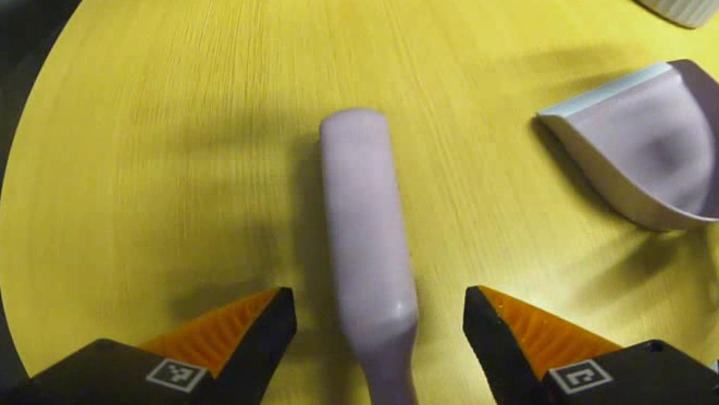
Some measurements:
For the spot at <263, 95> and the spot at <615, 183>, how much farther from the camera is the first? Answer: 6.0 cm
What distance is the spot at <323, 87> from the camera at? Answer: 23.3 cm
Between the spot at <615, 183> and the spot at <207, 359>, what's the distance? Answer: 22.9 cm
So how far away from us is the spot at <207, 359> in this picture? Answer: 8.9 cm
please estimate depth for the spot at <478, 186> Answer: 20.3 cm
